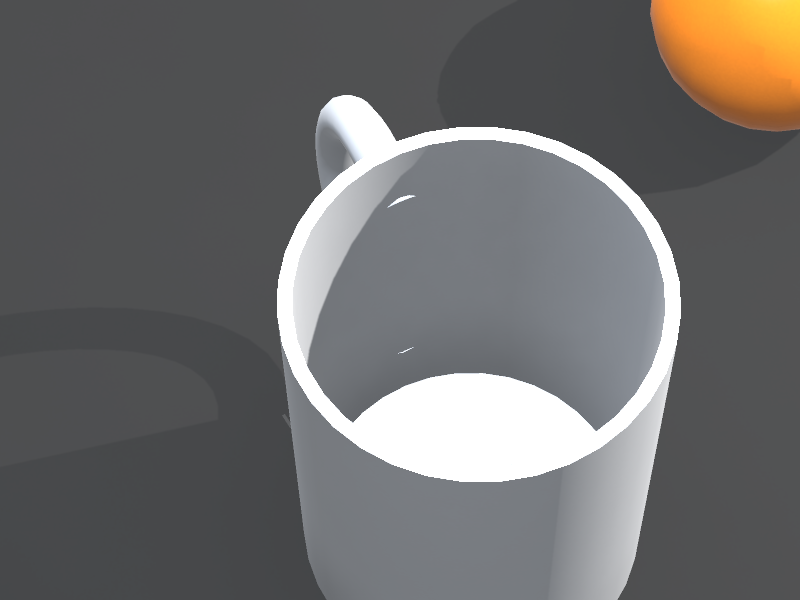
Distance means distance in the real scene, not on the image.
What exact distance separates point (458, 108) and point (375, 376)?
0.09 meters

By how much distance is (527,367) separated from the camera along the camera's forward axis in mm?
560

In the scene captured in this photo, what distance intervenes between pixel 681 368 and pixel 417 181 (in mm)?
114

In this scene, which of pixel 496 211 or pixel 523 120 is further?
pixel 523 120

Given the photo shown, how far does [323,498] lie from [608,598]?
0.08 m

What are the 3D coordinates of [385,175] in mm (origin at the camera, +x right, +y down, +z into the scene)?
(-3, -25, 480)

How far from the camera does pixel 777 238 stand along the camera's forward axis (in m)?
0.59

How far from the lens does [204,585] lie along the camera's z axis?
54.8 cm

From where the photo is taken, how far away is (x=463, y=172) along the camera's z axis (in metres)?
0.49

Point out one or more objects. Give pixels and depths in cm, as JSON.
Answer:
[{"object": "mug", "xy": [472, 364], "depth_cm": 56.5}]

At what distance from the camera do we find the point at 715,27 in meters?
0.56

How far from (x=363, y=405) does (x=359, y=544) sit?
0.248 ft

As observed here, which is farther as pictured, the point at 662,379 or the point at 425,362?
the point at 425,362

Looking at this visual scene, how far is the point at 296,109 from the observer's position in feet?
2.00

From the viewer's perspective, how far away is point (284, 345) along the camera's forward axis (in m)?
0.46

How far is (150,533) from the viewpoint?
0.56m

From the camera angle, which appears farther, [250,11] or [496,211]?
[250,11]

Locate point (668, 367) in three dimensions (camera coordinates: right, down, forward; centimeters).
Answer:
(5.1, 1.3, 45.3)
